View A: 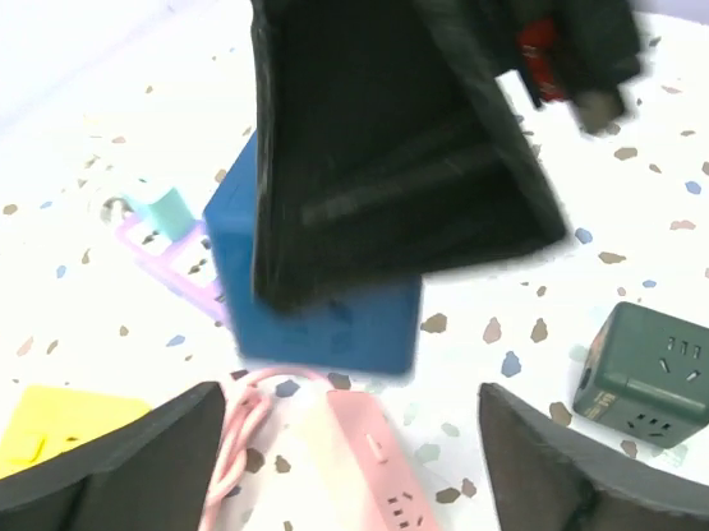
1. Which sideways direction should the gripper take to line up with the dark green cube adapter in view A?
right
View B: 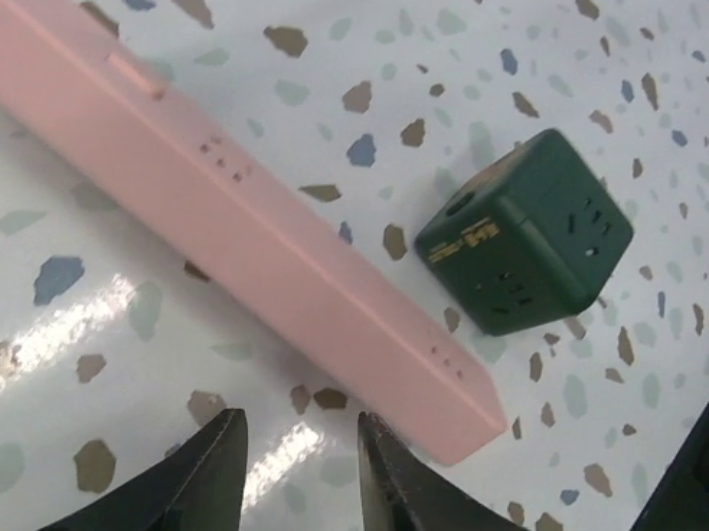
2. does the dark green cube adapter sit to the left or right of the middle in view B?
right
